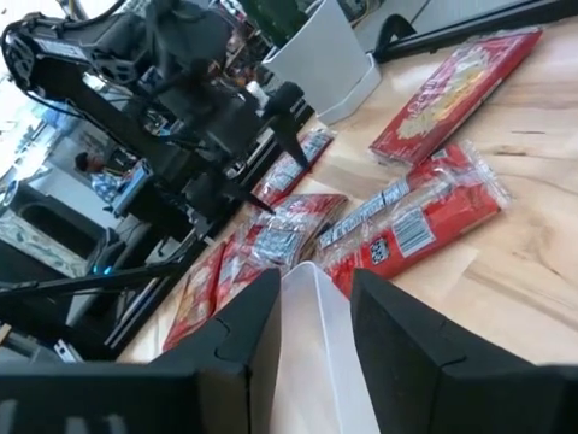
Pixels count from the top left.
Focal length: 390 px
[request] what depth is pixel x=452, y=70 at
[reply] Approx. 41.3cm
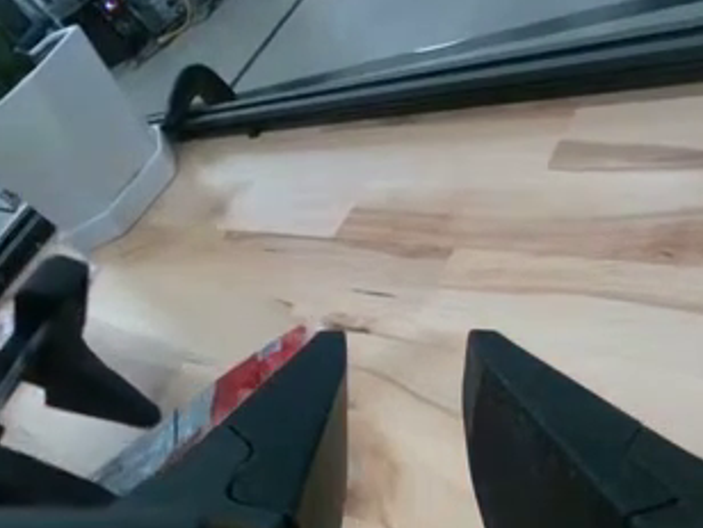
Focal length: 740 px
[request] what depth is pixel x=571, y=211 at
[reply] Approx. 31.4cm
